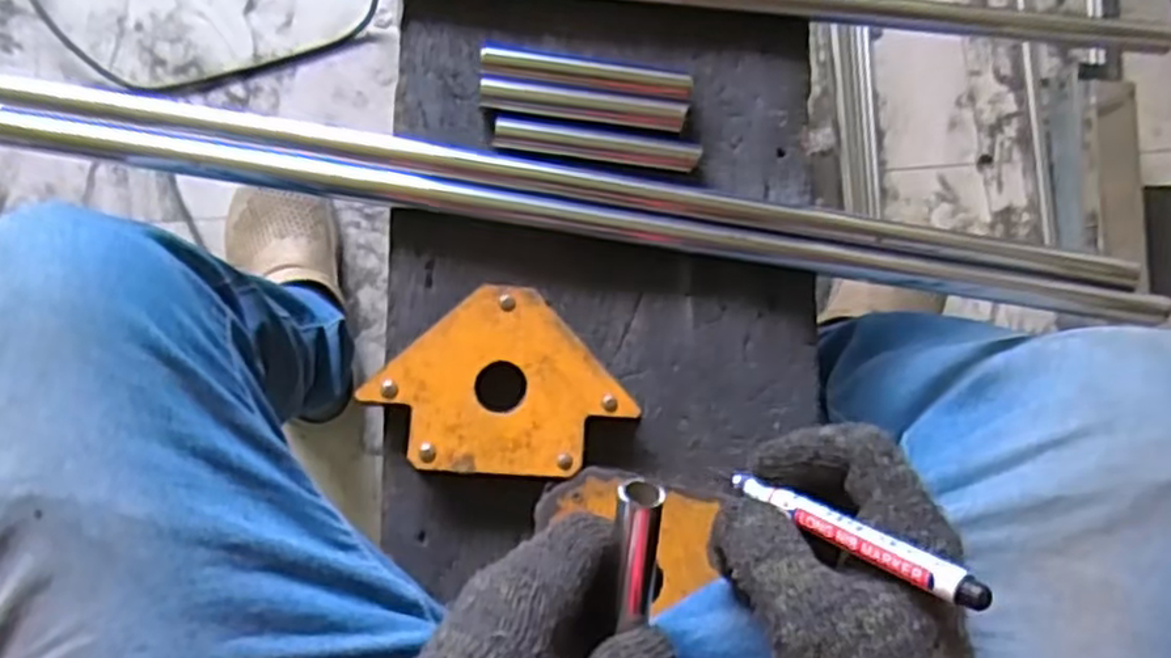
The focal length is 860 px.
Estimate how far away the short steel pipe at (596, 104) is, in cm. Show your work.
Opposite edges: (479, 91), (686, 118)
Physical span ≈ 12.2 cm
Span in pixels = √((686 − 479)² + (118 − 91)²) = 209 px
Depth = focal length × physical span ÷ span in pixels = 860 × 12.2 ÷ 209 = 50.2 cm
